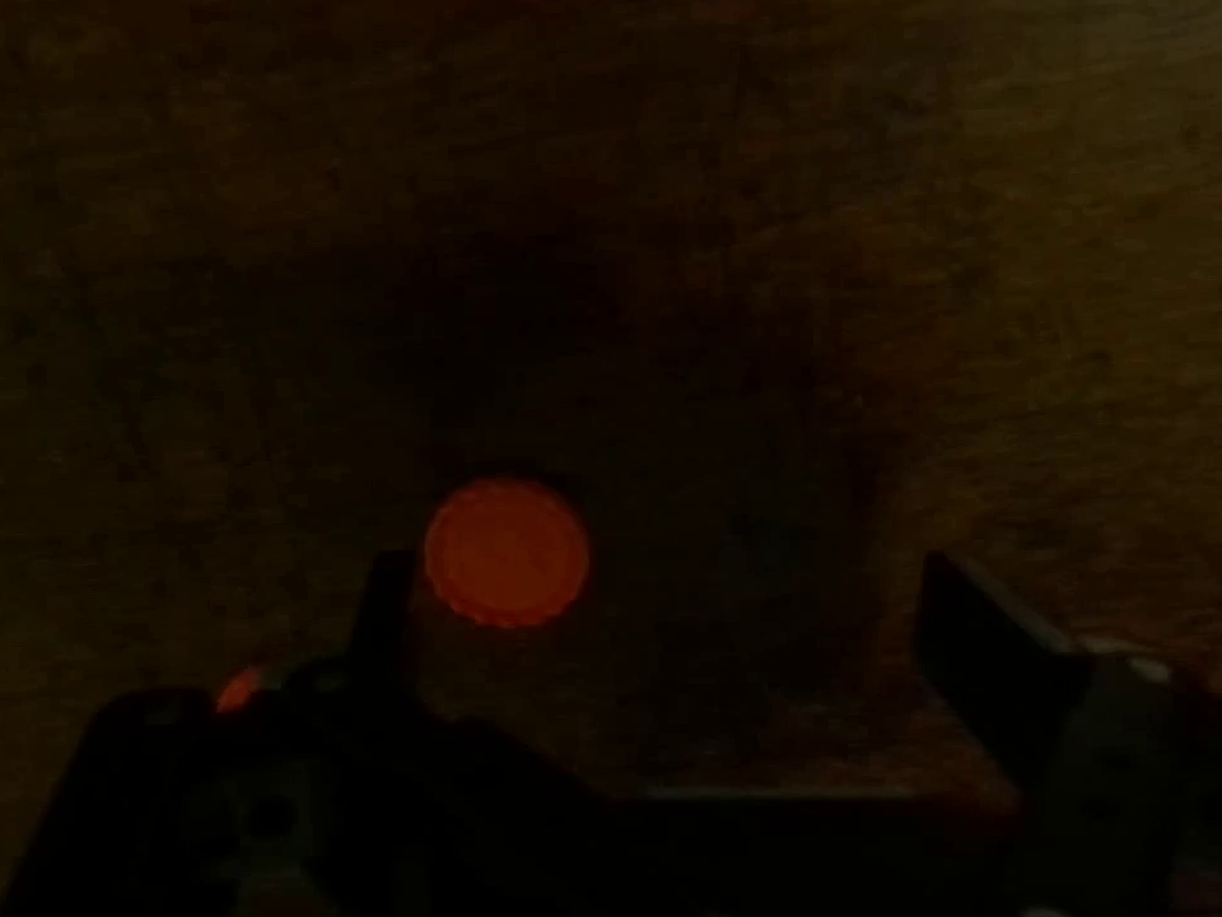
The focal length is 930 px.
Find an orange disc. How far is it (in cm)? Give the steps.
Position in the image: (509, 549)
Endpoints: (425, 542), (588, 563)
Apparent span = √((588 - 425)² + (563 - 542)²) = 164 px
True span ≈ 3.0 cm
Depth = focal length × true span / apparent span = 930 × 3.0 / 164 = 17.0 cm
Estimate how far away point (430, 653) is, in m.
0.195
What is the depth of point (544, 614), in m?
0.174
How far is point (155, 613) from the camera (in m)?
0.196
